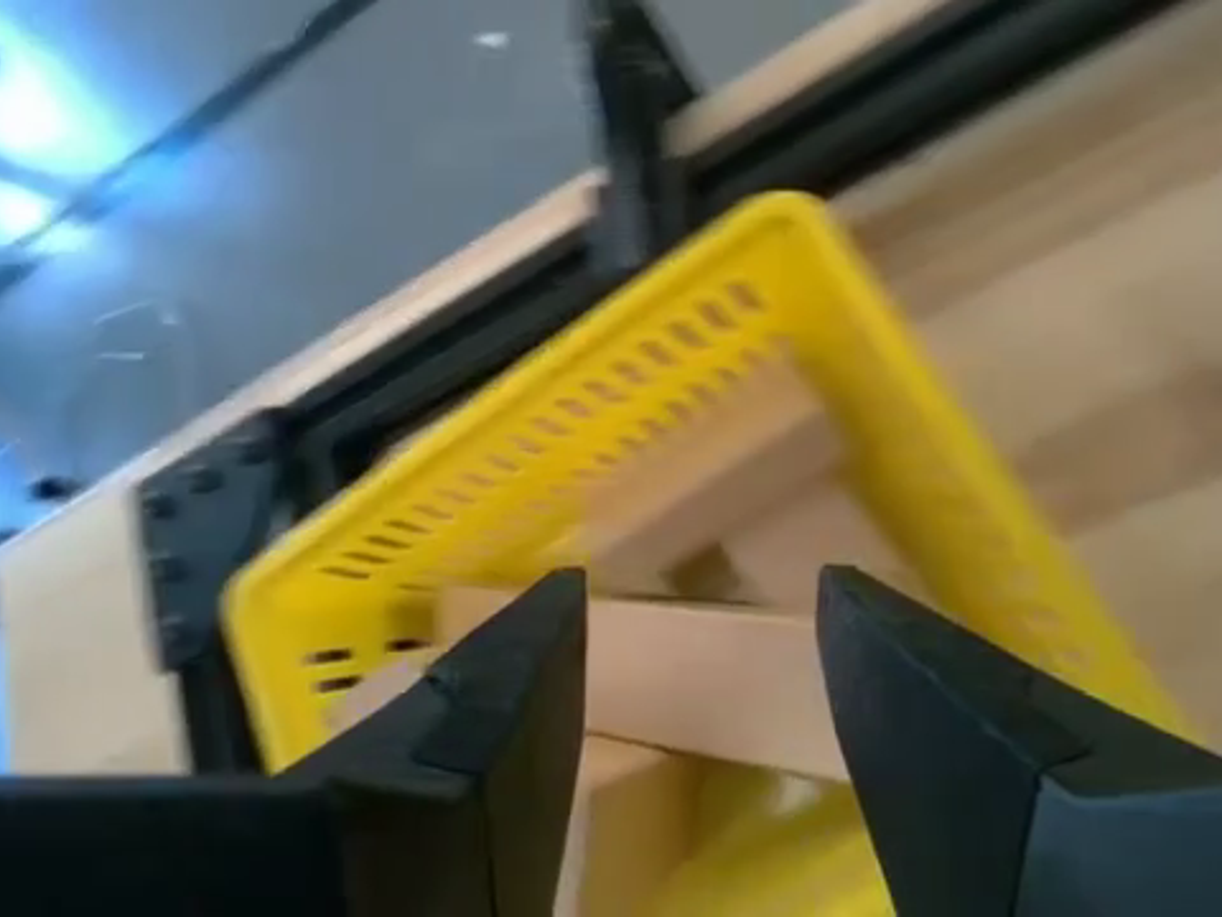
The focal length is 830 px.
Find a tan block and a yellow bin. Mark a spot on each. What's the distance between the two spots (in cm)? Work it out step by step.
Tan block: at (693, 686), depth ≈ 15.5 cm
Yellow bin: at (683, 383), depth ≈ 17.8 cm
Difference across the image ≈ 5.9 cm
Depth difference = 17.8 - 15.5 = 2.3 cm
Distance = sqrt(difference across the image^2 + depth difference^2) = sqrt(5.9^2 + 2.3^2) = 6.3 cm
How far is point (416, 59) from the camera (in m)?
1.468
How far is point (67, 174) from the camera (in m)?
1.871
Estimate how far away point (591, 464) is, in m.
0.191
